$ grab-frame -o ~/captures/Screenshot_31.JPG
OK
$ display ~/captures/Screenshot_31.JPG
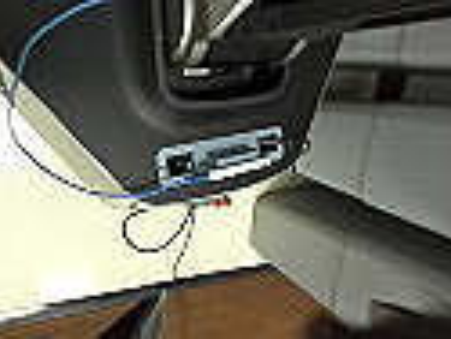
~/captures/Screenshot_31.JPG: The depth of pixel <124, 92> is 37.3 cm.
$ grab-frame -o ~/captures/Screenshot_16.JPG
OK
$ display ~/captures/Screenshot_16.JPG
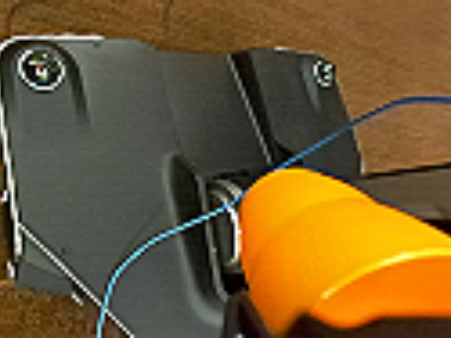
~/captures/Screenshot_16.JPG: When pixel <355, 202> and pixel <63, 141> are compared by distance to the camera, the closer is pixel <355, 202>.
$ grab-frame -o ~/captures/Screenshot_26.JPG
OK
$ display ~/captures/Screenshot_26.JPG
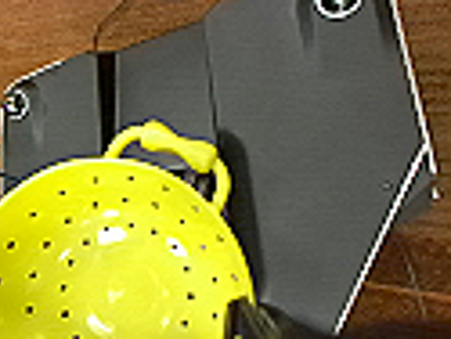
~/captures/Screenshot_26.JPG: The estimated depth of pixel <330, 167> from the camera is 38.0 cm.
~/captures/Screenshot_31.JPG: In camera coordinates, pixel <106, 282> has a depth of 81.8 cm.
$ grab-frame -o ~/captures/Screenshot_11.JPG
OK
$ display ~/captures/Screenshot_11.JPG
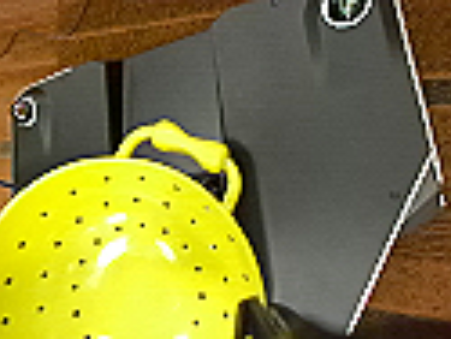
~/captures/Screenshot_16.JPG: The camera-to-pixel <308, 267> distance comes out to 13.2 cm.
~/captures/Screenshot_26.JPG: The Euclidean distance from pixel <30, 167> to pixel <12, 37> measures 52.9 cm.
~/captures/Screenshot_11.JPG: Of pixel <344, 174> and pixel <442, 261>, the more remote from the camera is pixel <442, 261>.
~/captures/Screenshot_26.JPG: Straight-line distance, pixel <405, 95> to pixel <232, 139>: 19.6 cm.
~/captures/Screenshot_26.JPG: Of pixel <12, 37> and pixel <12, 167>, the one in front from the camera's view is pixel <12, 167>.
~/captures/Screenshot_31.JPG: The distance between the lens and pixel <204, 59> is 36.2 cm.
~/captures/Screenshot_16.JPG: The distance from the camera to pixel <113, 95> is 45.1 cm.
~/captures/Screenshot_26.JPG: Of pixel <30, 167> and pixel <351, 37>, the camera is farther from pixel <30, 167>.
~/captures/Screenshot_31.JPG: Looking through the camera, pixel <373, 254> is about 73.2 cm away.
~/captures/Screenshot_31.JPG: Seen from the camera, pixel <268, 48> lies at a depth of 40.5 cm.
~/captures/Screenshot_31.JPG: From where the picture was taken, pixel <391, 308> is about 11.3 cm away.
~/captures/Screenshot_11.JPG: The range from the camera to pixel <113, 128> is 53.3 cm.
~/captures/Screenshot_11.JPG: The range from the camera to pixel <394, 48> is 36.9 cm.
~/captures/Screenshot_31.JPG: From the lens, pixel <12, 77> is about 32.4 cm away.
